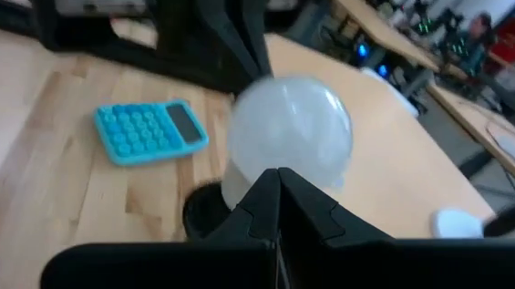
Which side of the blue calculator, left or right as the camera sees it, would you poke so that it slides farther from the lightbulb? Answer: Right
A point further along the ray from the blue calculator past the lightbulb lies on which side of the lightbulb, right or left? Answer: Right
Under the rule 'ignore the lightbulb unless it is the farther of it and the blue calculator from the lens', is the lightbulb ignored? Answer: Yes
Towing the lightbulb and the blue calculator away from the lens together, is the lightbulb the trailing one? Answer: Yes
